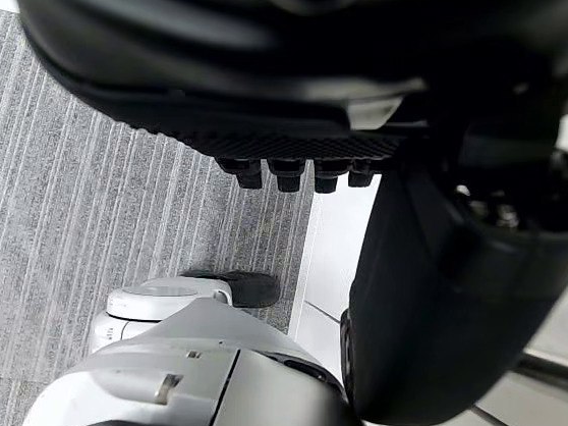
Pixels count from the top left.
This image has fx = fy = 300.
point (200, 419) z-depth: 4 in
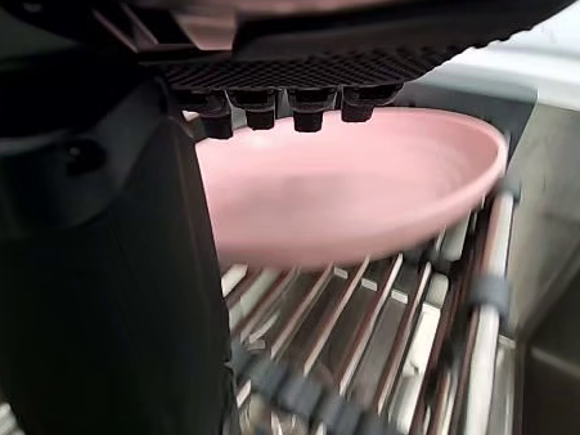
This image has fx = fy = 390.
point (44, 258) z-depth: 2 in
